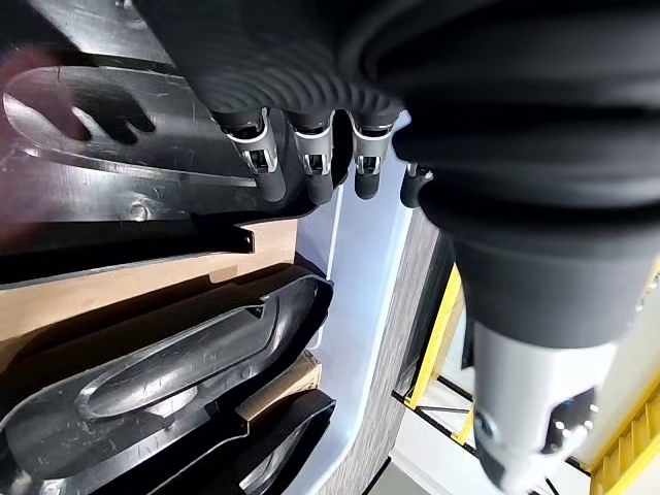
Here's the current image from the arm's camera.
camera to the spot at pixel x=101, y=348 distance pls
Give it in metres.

0.228 meters

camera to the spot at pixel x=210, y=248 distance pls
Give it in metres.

0.266 meters

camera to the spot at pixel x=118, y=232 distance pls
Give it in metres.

0.241 meters

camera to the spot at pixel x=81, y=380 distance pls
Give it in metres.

0.245 meters

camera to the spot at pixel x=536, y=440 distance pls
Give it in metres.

0.071 meters

